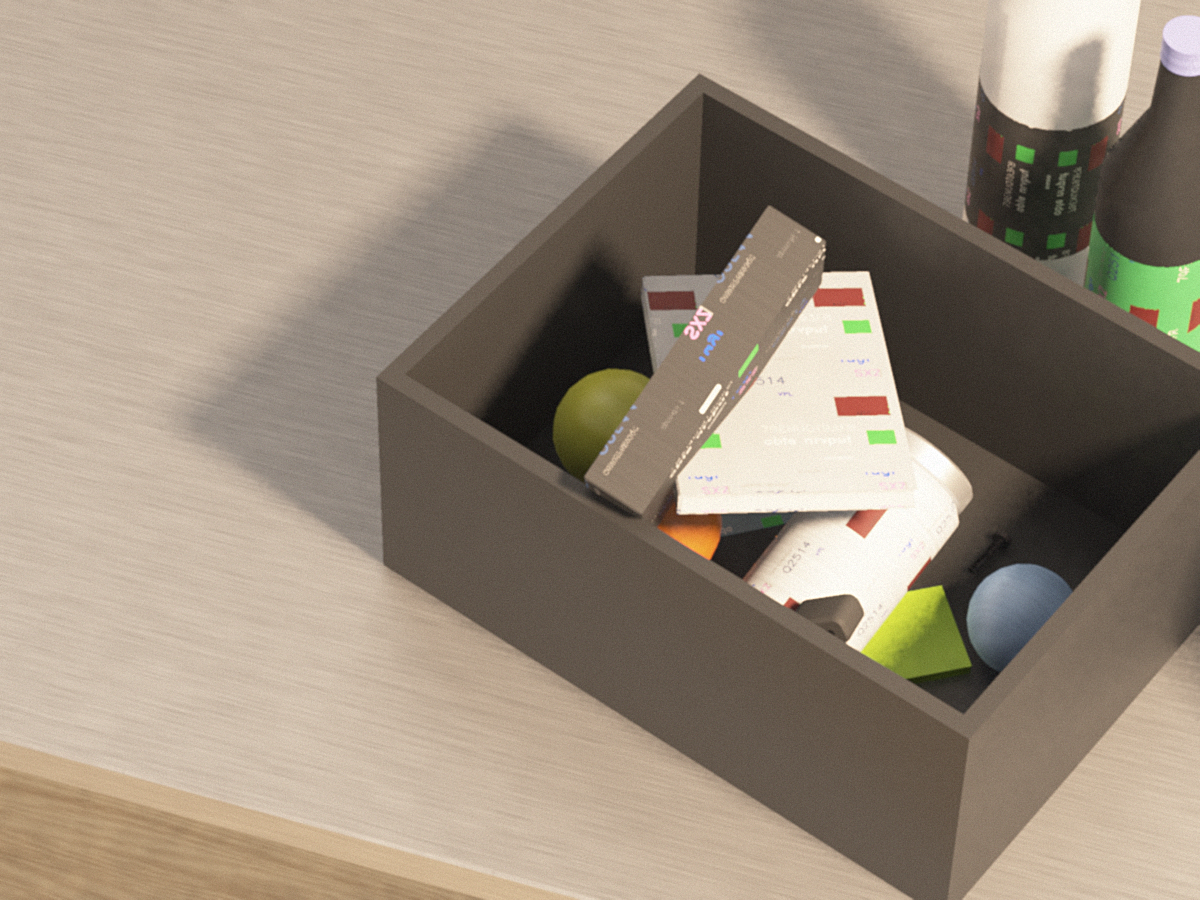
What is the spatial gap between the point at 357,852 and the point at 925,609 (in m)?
0.360

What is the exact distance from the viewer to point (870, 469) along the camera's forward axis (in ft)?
7.954

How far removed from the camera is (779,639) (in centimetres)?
234.9

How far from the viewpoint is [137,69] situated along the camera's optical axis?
282.9 cm

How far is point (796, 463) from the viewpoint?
2.425 metres

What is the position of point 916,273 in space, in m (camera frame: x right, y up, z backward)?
(0.185, 0.103, -2.566)

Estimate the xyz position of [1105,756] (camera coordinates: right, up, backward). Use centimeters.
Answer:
(28.7, -17.4, -249.5)

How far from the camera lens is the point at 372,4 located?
9.413 feet

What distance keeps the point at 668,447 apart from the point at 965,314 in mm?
266

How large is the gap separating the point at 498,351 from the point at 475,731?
21.9 cm

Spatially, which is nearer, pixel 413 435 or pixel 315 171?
pixel 413 435

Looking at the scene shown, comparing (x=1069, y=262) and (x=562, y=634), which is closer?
(x=562, y=634)

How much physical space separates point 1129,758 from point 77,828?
1.106m

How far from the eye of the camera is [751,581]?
2.482 metres

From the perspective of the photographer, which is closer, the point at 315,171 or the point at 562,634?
the point at 562,634

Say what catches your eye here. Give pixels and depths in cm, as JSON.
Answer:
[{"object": "book", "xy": [797, 409], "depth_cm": 246.1}, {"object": "bottle", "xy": [1155, 200], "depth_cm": 249.8}]

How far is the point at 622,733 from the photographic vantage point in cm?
250.1

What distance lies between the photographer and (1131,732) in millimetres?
2506
